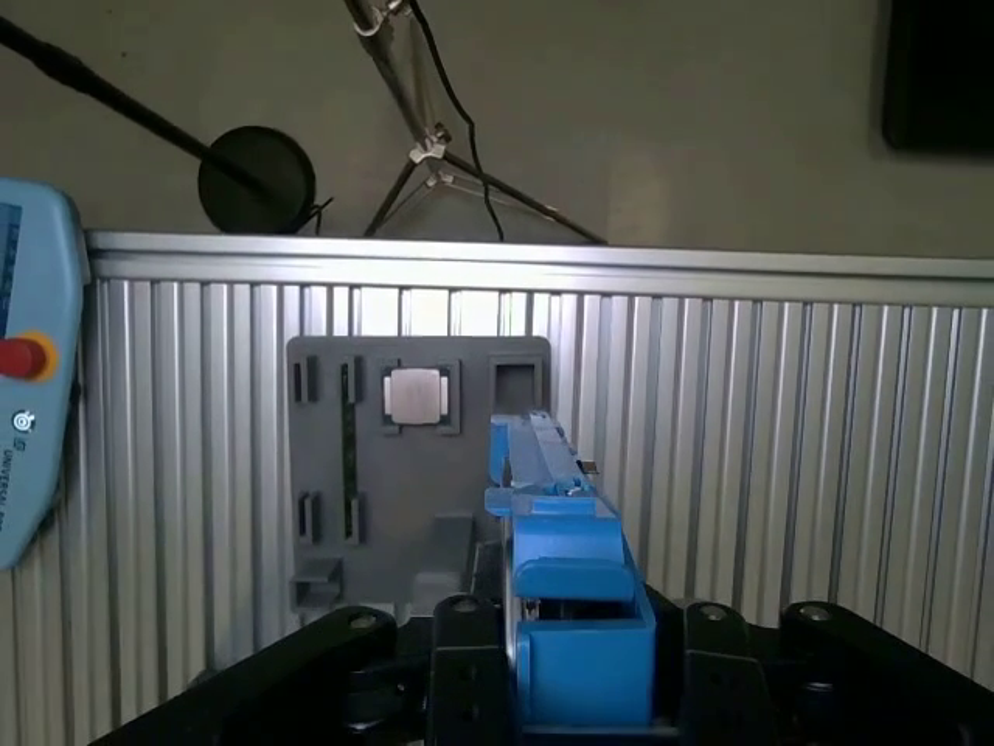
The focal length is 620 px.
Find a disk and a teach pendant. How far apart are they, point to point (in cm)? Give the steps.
Disk: pixel (415, 397), depth ≈ 46.7 cm
Teach pendant: pixel (25, 403), depth ≈ 45.0 cm
Offset across the image ≈ 28.7 cm
Depth offset = 46.7 − 45.0 = 1.7 cm
Straight-line distance = √(offset across the image² + depth offset²) = √(28.7² + 1.7²) = 28.8 cm
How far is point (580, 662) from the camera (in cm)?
10.2
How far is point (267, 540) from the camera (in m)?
0.497
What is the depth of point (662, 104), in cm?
126.2
